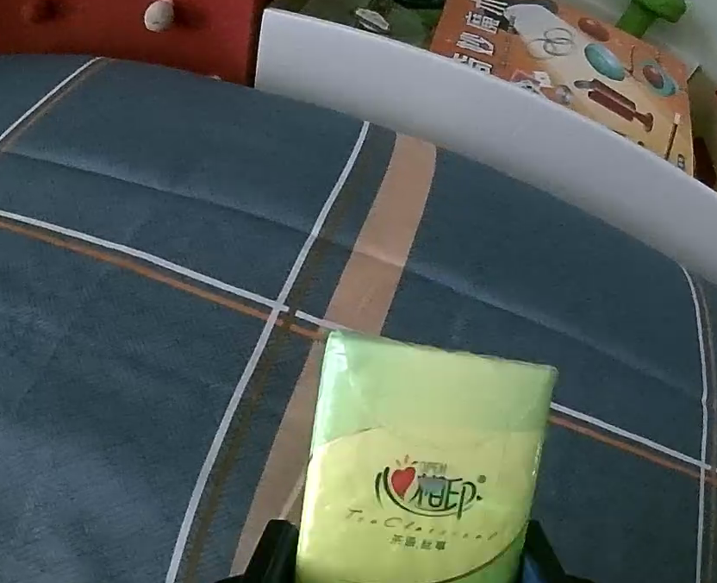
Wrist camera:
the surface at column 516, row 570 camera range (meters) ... 0.088
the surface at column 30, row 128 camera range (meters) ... 0.260
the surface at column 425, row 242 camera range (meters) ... 0.267
